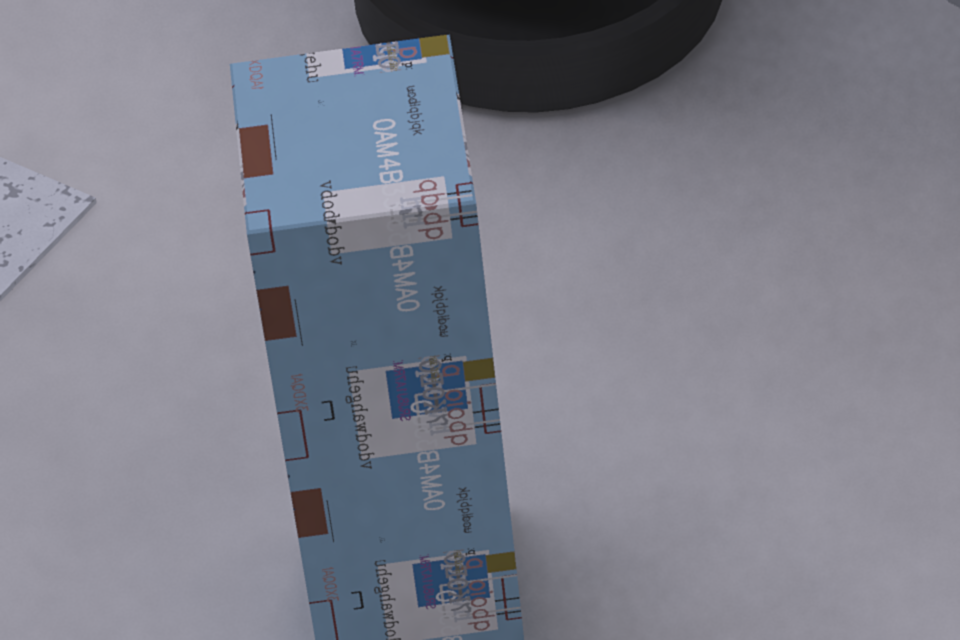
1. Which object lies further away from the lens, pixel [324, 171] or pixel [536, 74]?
Pixel [536, 74]
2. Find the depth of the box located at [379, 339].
1.15 m
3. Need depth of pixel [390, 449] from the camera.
1.19 m
